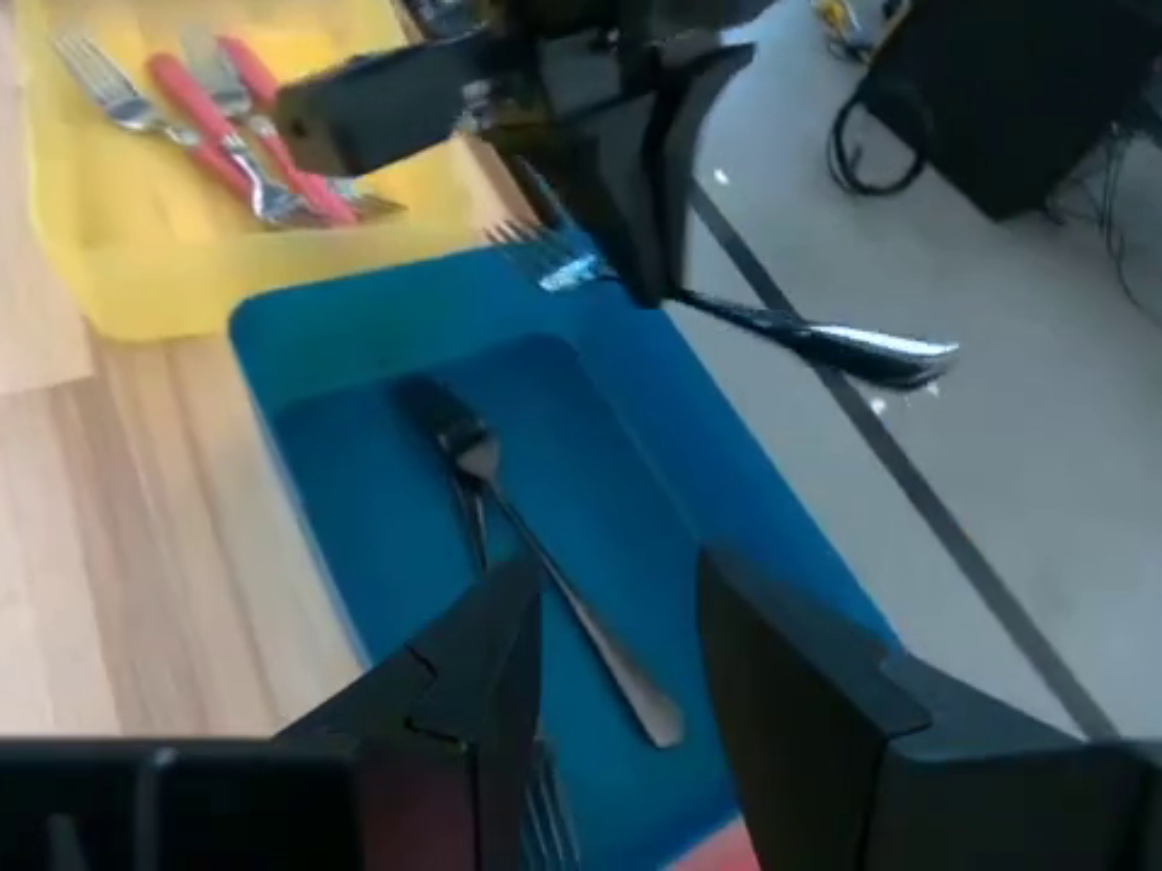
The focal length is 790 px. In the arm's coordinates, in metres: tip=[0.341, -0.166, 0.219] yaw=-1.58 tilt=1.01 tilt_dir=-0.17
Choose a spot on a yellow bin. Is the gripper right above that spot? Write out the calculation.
Yellow bin: pixel (148, 274)
Where the gripper would land: (434, 842)
Gap right in the image ≈ -0.144 m
Gap up in the image ≈ 0.197 m
Image right, in the arm's axes = (cos(yaw), sin(yaw)) = (cos(-1.58), sin(-1.58)) = (-0.009, -1.000)
Image up, in the arm's axes = (-sin(yaw), cos(yaw)) = (1.000, -0.009)
Move = gap right * image right + gap up * image up = -0.144 * (-0.009, -1.000) + 0.197 * (1.000, -0.009) = (0.198, 0.142) m
Goal = tip + move = (0.341, -0.166) + (0.198, 0.142) = (0.539, -0.024) m
Distance to move = sqrt(0.198^2 + 0.142^2) = 0.244 m
Lined up (within 0.02 m)? 0.244 >= 0.02, so no
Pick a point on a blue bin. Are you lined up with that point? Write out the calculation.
Blue bin: pixel (642, 480)
Where the gripper would land: (434, 842)
Gap right in the image ≈ 0.087 m
Gap up in the image ≈ 0.165 m
Image right, in the arm's axes = (cos(yaw), sin(yaw)) = (cos(-1.58), sin(-1.58)) = (-0.009, -1.000)
Image up, in the arm's axes = (-sin(yaw), cos(yaw)) = (1.000, -0.009)
Move = gap right * image right + gap up * image up = 0.087 * (-0.009, -1.000) + 0.165 * (1.000, -0.009) = (0.164, -0.088) m
Goal = tip + move = (0.341, -0.166) + (0.164, -0.088) = (0.505, -0.254) m
Distance to move = sqrt(0.164^2 + (-0.088)^2) = 0.186 m
Lined up (within 0.02 m)? 0.186 >= 0.02, so no
